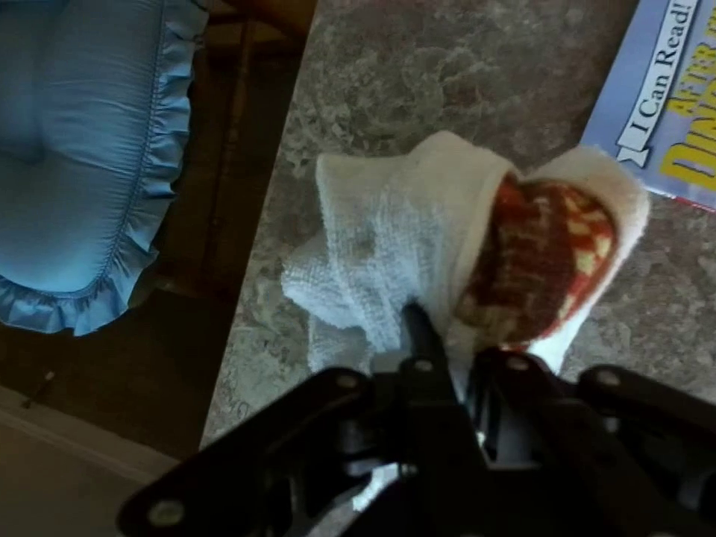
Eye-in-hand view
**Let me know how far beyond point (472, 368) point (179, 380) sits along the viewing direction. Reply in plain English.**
Depth-wise, point (179, 380) exceeds point (472, 368) by 33.1 in.

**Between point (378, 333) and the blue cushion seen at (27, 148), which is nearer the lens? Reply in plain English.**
Between the blue cushion seen at (27, 148) and point (378, 333), the lens is nearest to point (378, 333).

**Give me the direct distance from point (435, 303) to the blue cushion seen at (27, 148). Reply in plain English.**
The segment joining point (435, 303) and the blue cushion seen at (27, 148) has a length of 22.2 in.

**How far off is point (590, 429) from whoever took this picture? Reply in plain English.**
The range from the camera to point (590, 429) is 3.8 in.

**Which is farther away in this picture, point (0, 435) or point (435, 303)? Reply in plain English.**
Looking at point (0, 435) and point (435, 303), the one further back is point (0, 435).

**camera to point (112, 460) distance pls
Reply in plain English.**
The z-distance from the camera to point (112, 460) is 37.1 in.

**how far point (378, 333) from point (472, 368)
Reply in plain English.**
The segment joining point (378, 333) and point (472, 368) has a length of 1.9 in.

